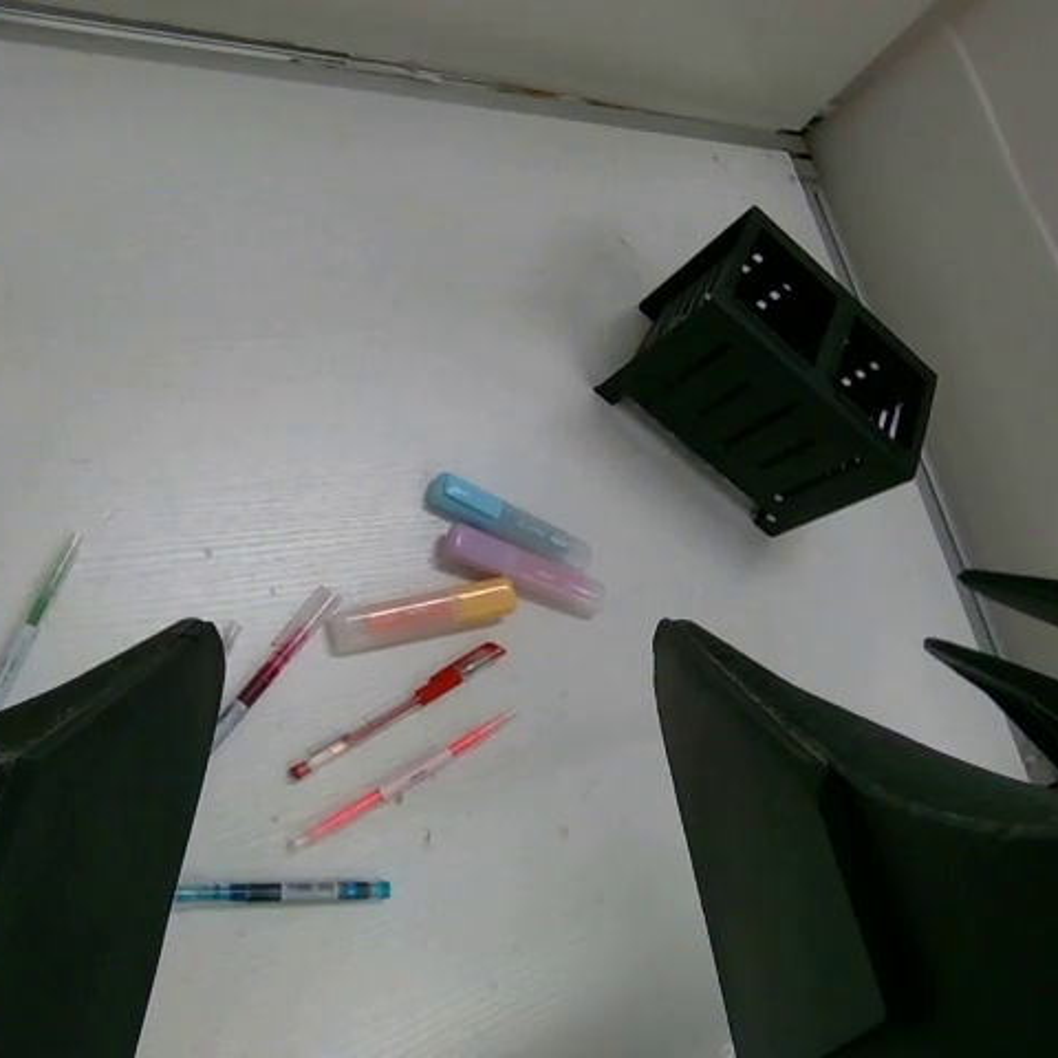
Operator: Working left-to-right across the frame, which of the blue pen at (455, 497) and the green pen at (14, 655) gets handled last, the blue pen at (455, 497) or the green pen at (14, 655)?
Robot: the blue pen
Operator: If I'm facing the camera, should I look to my right or left of the green pen at (14, 655) to find the blue pen at (455, 497)?
Robot: left
Operator: If this photo were printed on thin paper and viewed from the front, which side would the organizer at (763, 364) be on, left or right?
Robot: right
